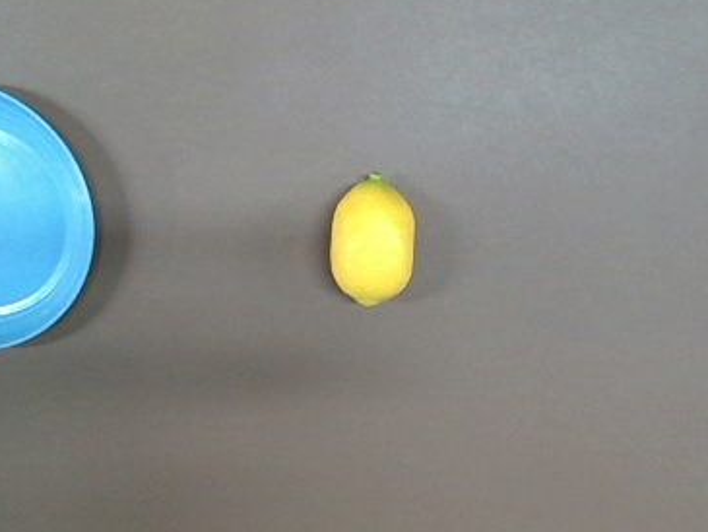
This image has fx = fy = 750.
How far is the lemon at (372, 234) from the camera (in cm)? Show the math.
True span ≈ 9.3 cm
Edge pixels: (372, 173), (372, 305)
Span in pixels = 305 - 173 = 132 px
Depth = focal length × true span / span in pixels = 750 × 9.3 / 132 = 52.8 cm
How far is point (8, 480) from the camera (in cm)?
62.5
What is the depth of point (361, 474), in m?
0.620
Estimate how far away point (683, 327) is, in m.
0.589
